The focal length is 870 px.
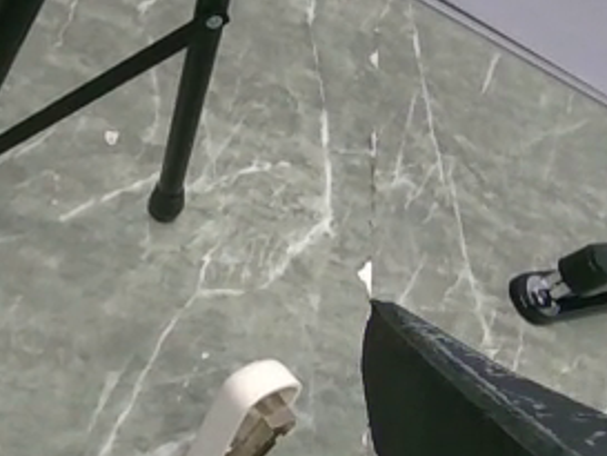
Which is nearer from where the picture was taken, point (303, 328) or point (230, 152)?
point (303, 328)

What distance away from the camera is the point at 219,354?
17.91 inches

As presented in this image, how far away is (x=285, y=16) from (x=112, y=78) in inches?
11.65

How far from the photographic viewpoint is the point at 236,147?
1.767 ft

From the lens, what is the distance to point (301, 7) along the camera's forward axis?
2.133 feet

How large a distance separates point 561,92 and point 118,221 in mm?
477

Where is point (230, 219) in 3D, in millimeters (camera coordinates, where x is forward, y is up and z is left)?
(507, 5, 44)

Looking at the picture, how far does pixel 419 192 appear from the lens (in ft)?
2.025

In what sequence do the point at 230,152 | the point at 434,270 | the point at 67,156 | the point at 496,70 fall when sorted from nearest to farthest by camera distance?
the point at 67,156, the point at 230,152, the point at 434,270, the point at 496,70

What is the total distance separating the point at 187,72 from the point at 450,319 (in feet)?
0.891

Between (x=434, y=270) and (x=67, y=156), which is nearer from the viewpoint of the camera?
(x=67, y=156)

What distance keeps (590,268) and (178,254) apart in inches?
10.60

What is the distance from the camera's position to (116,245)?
0.451m

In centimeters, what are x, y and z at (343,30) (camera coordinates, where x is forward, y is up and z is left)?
(66.4, 14.8, -2.8)

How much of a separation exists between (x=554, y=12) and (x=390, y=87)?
21.5cm

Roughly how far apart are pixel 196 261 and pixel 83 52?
14.5 cm

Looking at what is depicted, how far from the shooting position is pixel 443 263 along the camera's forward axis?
0.594m

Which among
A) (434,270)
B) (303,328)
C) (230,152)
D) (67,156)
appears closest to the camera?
(67,156)

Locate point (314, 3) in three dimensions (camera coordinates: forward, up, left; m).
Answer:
(0.661, 0.168, -0.007)

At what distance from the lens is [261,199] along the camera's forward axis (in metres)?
0.529

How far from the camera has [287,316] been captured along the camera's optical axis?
495 mm

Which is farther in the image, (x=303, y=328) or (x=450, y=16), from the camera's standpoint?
(x=450, y=16)

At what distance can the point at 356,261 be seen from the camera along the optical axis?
548 mm
